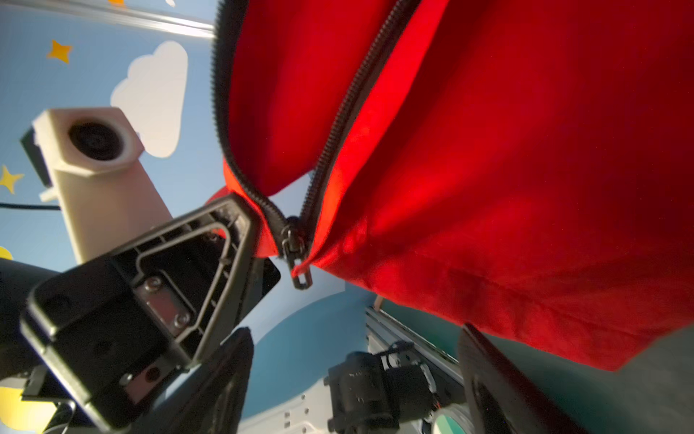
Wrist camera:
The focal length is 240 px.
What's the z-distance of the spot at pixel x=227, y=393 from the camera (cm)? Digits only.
8.1

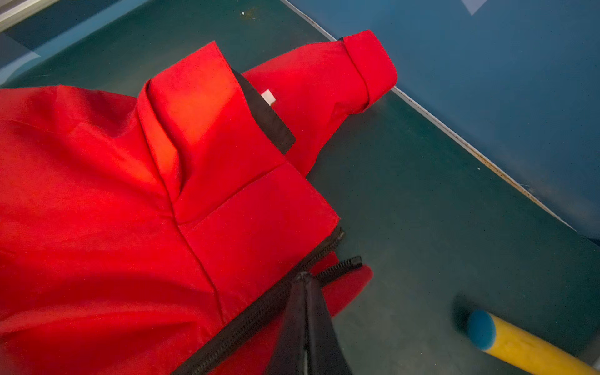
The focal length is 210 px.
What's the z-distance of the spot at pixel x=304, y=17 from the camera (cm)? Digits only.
35.5

